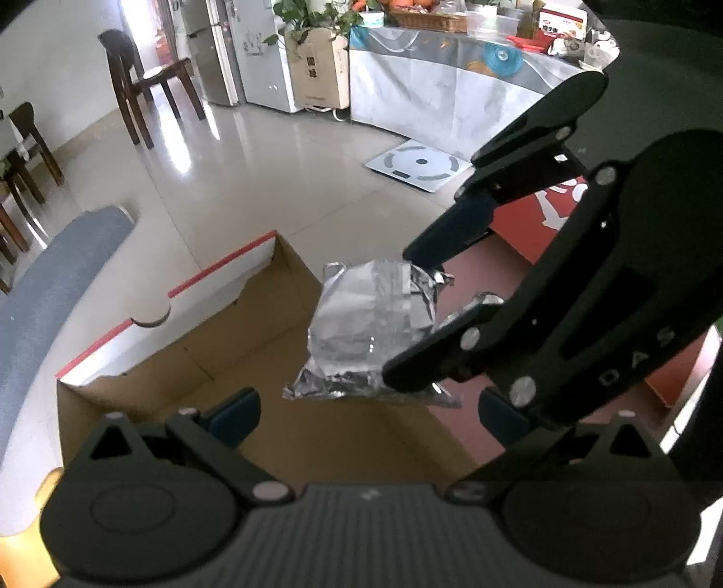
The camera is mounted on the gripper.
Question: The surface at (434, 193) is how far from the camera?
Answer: 88.2cm.

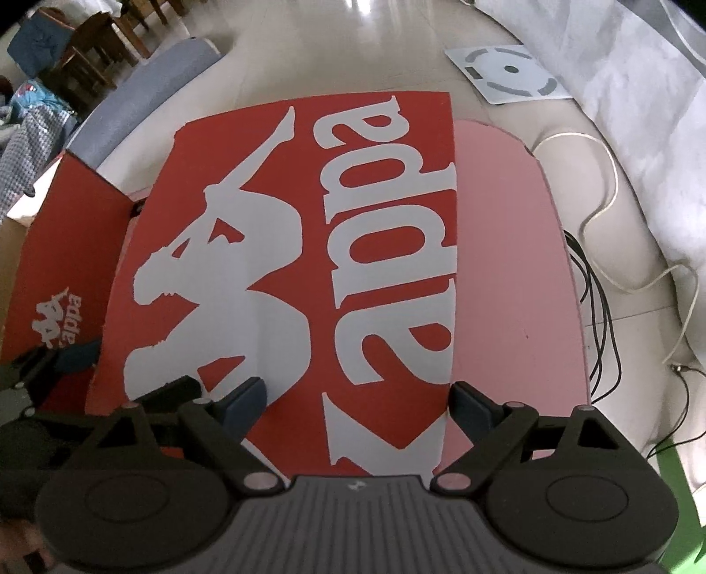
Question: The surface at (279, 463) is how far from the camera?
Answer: 12.7cm.

